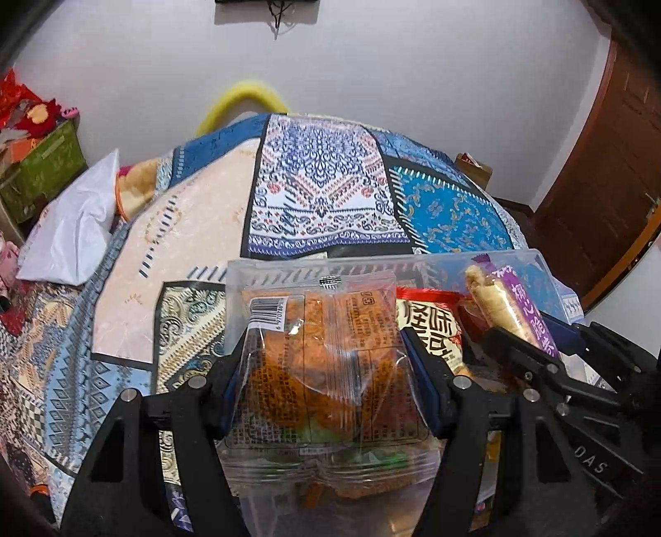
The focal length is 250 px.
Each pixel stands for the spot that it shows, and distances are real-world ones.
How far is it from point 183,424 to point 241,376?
3.1cm

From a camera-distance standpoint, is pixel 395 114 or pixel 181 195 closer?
pixel 181 195

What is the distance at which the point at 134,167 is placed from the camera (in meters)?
0.405

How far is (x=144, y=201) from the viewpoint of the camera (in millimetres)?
409

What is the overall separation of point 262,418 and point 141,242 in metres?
0.255

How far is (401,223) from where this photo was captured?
277 mm

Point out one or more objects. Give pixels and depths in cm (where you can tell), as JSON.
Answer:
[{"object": "patchwork bedspread", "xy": [322, 186], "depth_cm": 29.1}, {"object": "white pillow", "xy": [74, 231]}, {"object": "brown wooden door", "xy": [611, 165]}]

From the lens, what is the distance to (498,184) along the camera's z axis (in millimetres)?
1447

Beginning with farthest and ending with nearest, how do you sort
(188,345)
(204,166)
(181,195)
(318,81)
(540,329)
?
1. (318,81)
2. (204,166)
3. (181,195)
4. (188,345)
5. (540,329)

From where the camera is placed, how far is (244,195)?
0.866ft

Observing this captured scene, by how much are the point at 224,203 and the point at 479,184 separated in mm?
1195

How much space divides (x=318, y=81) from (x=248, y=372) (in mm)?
1162

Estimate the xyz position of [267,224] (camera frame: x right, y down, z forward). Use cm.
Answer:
(-6.5, -4.2, 25.0)

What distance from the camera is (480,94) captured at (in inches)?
36.72

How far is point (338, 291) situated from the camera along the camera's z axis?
0.121 metres

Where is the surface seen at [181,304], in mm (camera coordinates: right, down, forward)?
(-132, 34, 195)

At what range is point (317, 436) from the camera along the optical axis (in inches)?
2.97

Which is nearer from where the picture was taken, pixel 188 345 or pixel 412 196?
pixel 188 345
